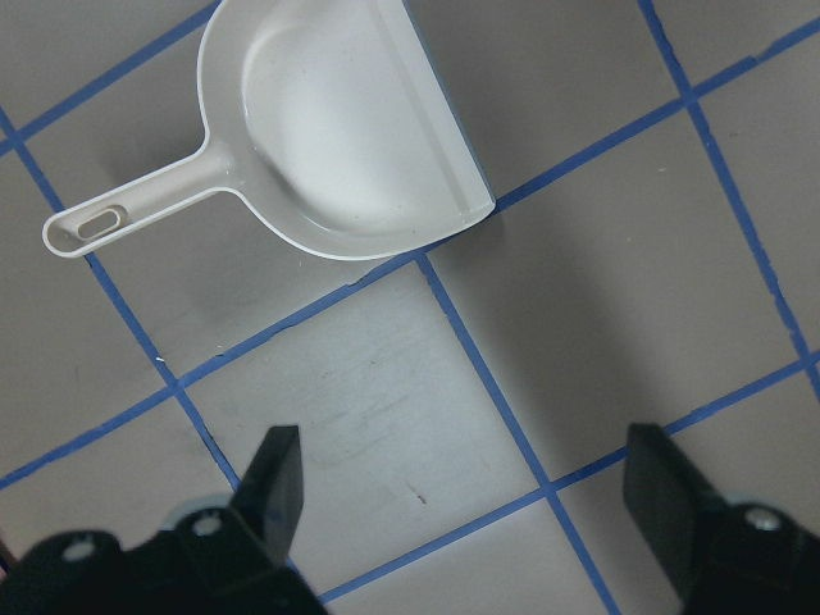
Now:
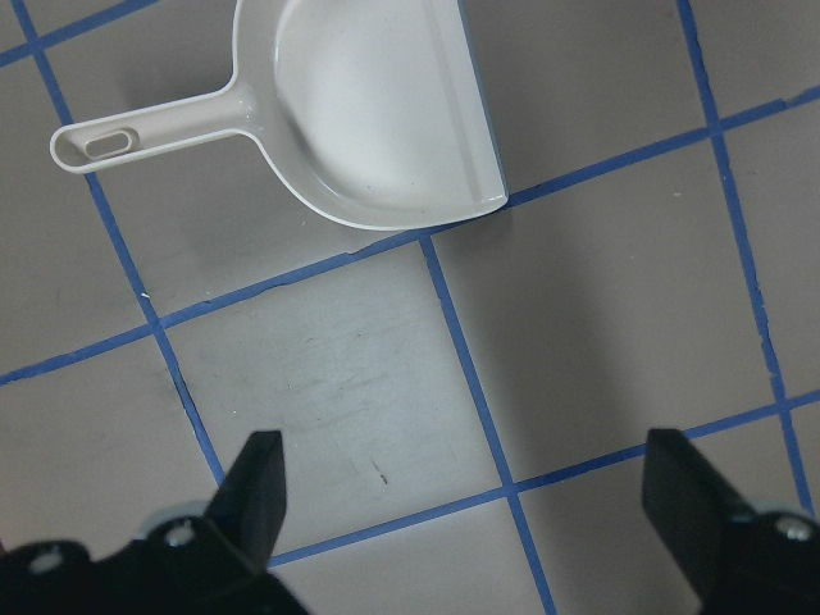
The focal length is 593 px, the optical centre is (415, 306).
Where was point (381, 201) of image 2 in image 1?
[371, 229]
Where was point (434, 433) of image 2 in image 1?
[464, 446]
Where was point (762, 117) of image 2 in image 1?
[734, 77]
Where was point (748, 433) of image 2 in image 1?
[778, 394]
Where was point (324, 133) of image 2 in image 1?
[304, 173]
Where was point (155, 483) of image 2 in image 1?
hidden
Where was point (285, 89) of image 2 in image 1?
[258, 137]
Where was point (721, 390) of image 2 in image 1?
[742, 355]
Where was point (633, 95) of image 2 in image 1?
[601, 79]
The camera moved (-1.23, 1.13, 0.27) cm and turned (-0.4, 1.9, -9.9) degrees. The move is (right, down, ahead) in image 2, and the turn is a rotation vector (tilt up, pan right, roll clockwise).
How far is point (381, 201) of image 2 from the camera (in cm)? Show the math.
In image 1: (371, 229)
Lens distortion: small
With the camera's turn undone = (371, 229) rotated by (0.4, -1.9, 9.9) degrees = (366, 216)
Parallax in x = 366 - 381 = -15 px
Pixels from centre = 366 - 415 = -49 px
Depth = (focal length * move right - pixels from centre * move ahead) / parallax = (593 * (-1.23) - (-49) * 0.27) / (-15) = (-729.39 - (-13.23)) / (-15) = -716.16 / (-15) = 47.7 cm
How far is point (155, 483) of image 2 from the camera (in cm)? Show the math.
In image 1: hidden, so can't triangulate
Depth ≈ 51.8 cm
